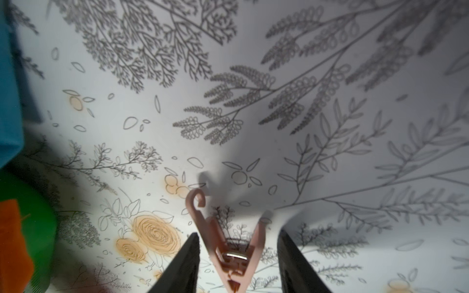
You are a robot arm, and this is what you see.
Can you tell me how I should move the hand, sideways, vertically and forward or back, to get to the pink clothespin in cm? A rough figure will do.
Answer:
I'd say 0 centimetres to the left, 2 centimetres down and 0 centimetres back.
